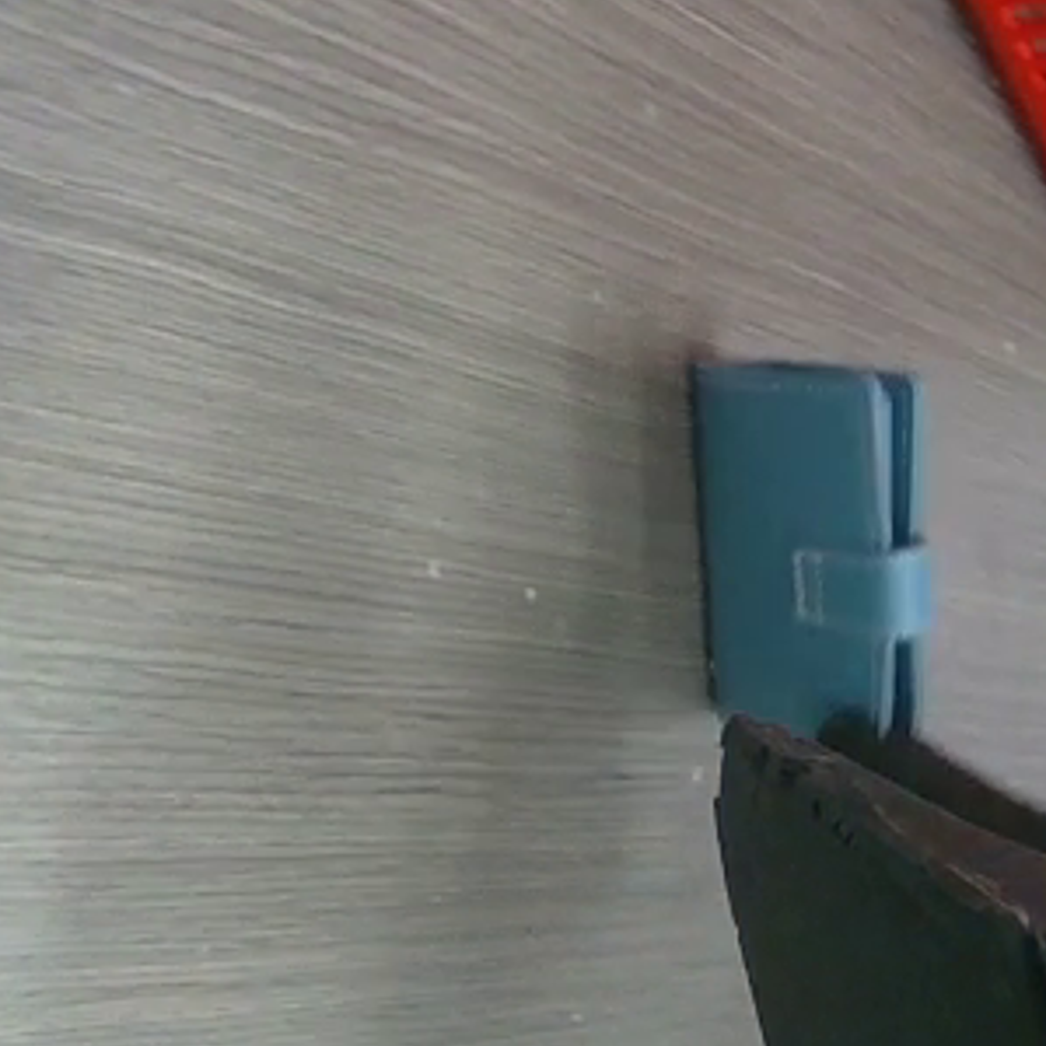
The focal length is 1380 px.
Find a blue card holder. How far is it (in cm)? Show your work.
Location: (806, 449)
Opposite edges: (804, 366), (825, 722)
Apparent size = √((825 - 804)² + (722 - 366)²) = 357 px
Real size ≈ 9.1 cm
Depth = focal length × real size / apparent size = 1380 × 9.1 / 357 = 35.2 cm
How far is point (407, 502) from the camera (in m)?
0.321
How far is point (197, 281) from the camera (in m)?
0.278
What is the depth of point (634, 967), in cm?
40.0
